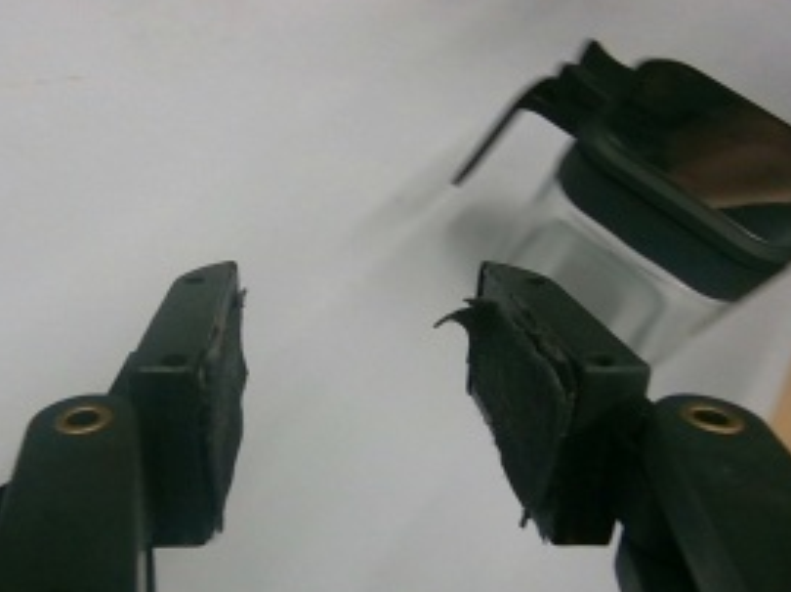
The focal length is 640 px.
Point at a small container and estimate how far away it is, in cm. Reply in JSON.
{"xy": [678, 200], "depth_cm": 18.5}
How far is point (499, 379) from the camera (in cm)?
9.9
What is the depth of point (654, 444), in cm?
7.1
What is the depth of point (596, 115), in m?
0.202
